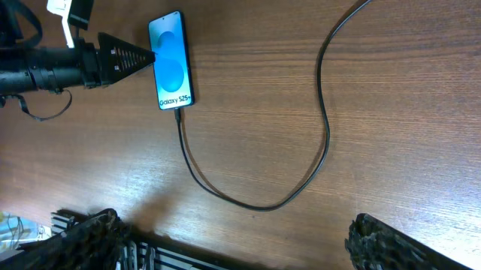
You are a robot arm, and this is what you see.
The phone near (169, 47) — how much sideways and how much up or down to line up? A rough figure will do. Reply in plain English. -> Correction is 12cm to the left and 3cm up.
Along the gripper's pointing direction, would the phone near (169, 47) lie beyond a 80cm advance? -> No.
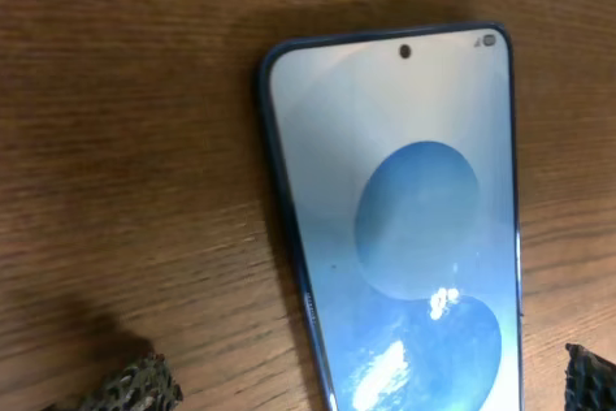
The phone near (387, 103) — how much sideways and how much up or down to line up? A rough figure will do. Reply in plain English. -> Correction is 1cm to the right and 5cm up.
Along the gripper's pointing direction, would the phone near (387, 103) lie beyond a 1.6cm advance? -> Yes.
